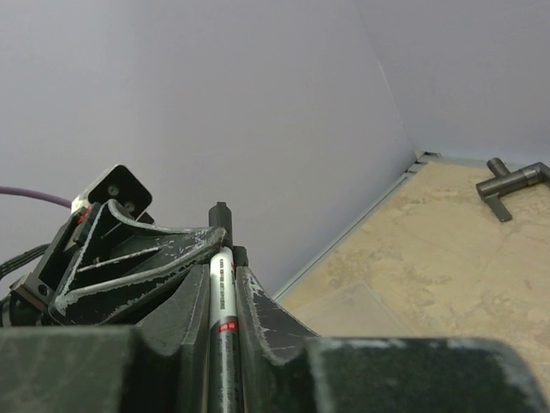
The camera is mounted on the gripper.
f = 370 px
- How far away from the fingertips is the marker at x=223, y=301?
- 3.1 centimeters
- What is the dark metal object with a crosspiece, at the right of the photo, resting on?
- It is resting on the beige, mottled surface.
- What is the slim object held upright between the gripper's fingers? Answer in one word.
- Marker
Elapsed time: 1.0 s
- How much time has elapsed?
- The elapsed time is 1.0 s.
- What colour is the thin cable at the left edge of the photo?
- The thin cable is purple.
